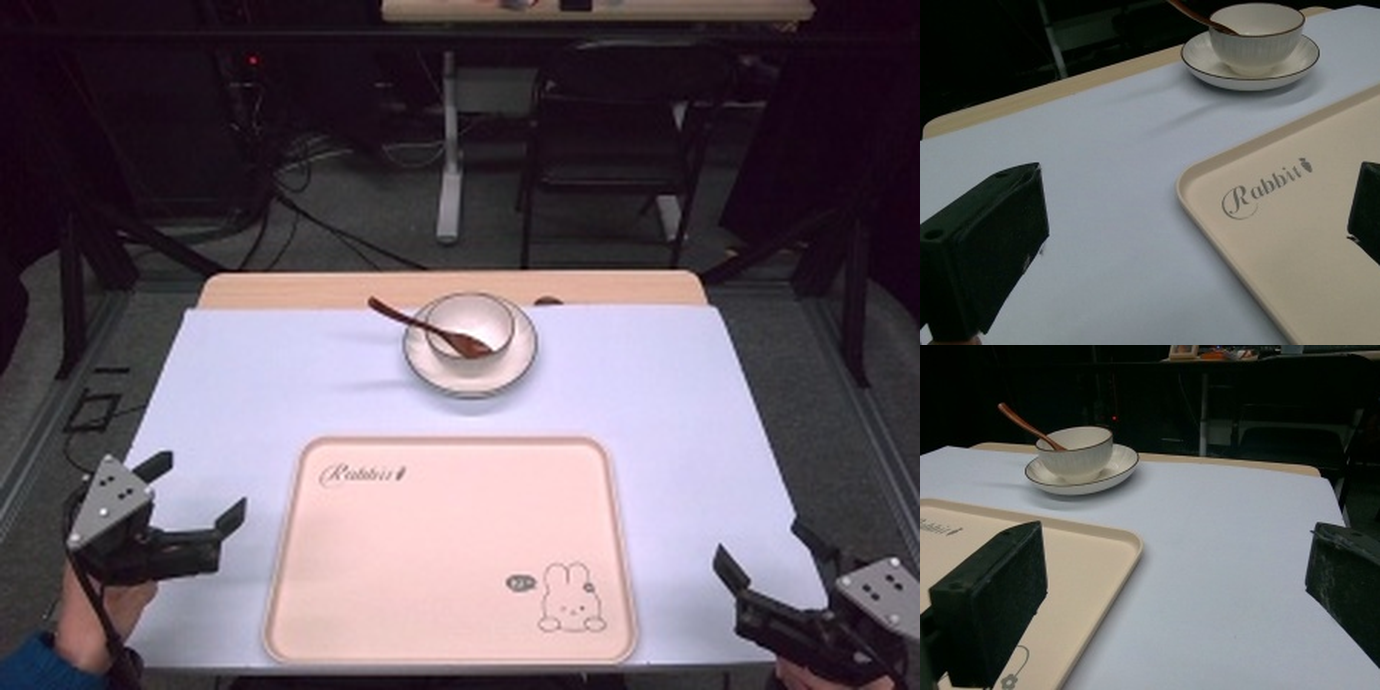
**Question:** Camera-to-lilac table cover near 1108,216 range?
[A] 27 centimetres
[B] 8 centimetres
[C] 14 centimetres
[D] 50 centimetres
**Answer:** A

**Question:** How far into the scene is the point at 983,258, counting from the camera?
[A] 3 centimetres
[B] 2 centimetres
[C] 5 centimetres
[D] 7 centimetres
**Answer:** D

**Question:** Which would the camera see as farther away: the point at 937,121 or the point at 1330,290?
[A] the point at 1330,290
[B] the point at 937,121
**Answer:** B

**Question:** What's the depth of the point at 1214,195 in this frame?
[A] 27 centimetres
[B] 15 centimetres
**Answer:** A

**Question:** Do you think the point at 949,213 or the point at 1271,211 is closer to the camera?
[A] the point at 949,213
[B] the point at 1271,211
**Answer:** A

**Question:** What's the distance from my viewpoint to the point at 1094,297?
[A] 22 centimetres
[B] 46 centimetres
[C] 10 centimetres
[D] 99 centimetres
**Answer:** A

